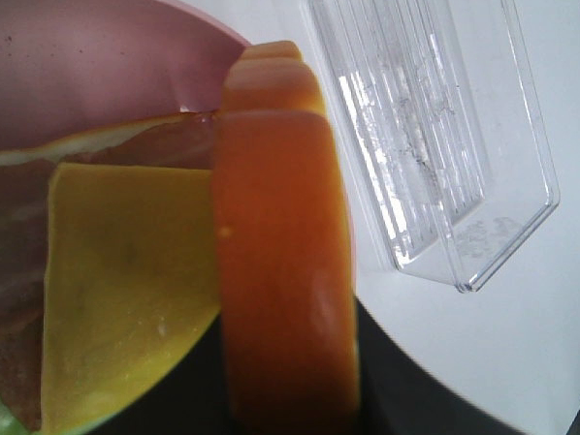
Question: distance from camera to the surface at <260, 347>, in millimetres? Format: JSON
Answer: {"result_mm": 67}

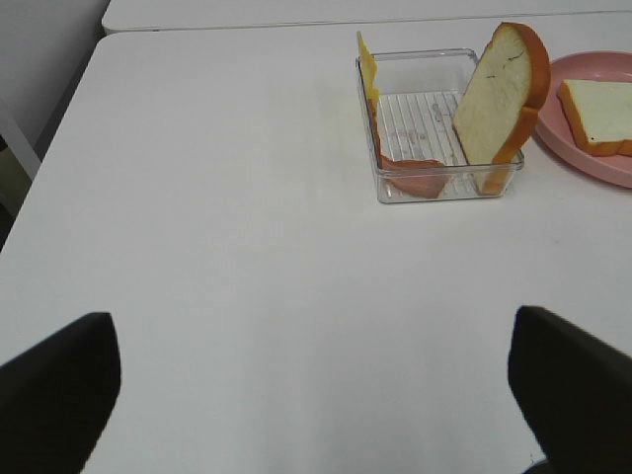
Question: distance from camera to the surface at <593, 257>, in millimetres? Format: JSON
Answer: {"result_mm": 431}

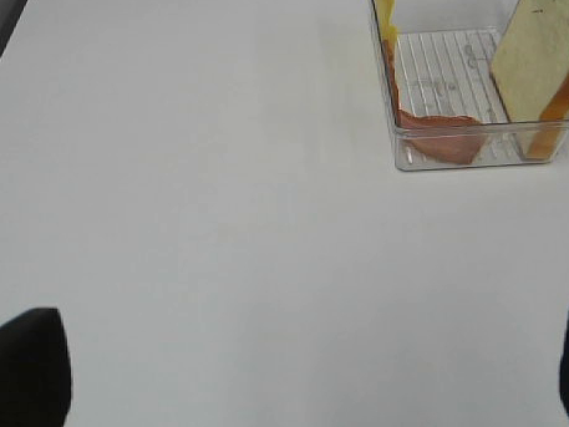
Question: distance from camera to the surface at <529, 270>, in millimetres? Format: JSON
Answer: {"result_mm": 410}

